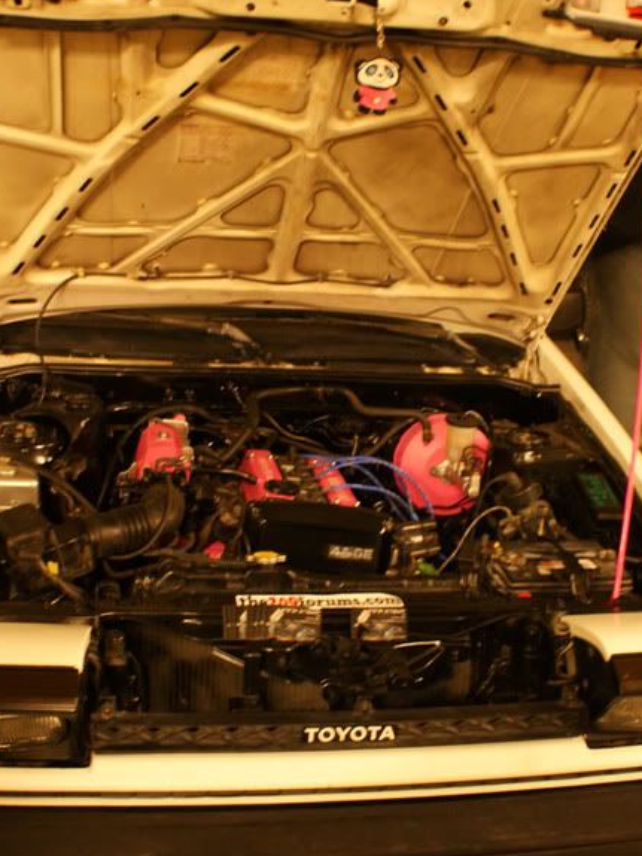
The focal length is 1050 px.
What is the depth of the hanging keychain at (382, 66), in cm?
239.3
